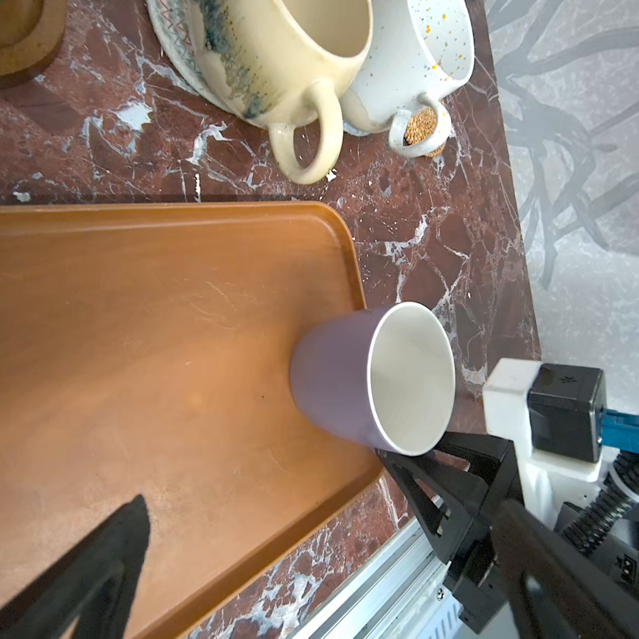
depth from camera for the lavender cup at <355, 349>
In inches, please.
8.4 in
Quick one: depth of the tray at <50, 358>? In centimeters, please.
17.8 cm
